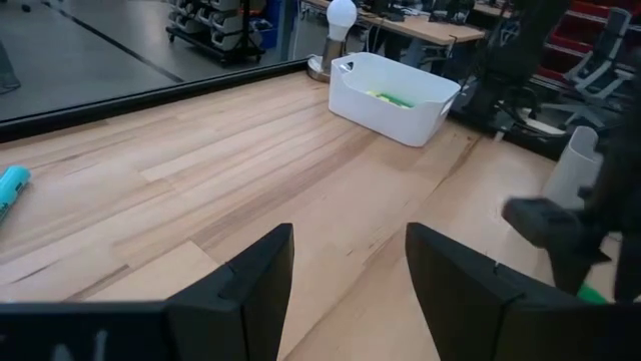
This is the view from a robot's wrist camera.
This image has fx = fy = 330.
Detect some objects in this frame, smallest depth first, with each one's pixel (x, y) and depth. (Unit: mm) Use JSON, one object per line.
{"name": "wooden desk", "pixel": [147, 204], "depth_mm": 321}
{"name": "white plastic bin", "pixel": [352, 75], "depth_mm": 596}
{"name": "table lamp", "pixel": [341, 14], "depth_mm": 618}
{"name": "wooden desk", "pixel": [413, 26], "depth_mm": 1844}
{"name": "black rolling cart", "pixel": [222, 29], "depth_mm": 2774}
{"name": "red storage bin", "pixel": [554, 64], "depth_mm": 3507}

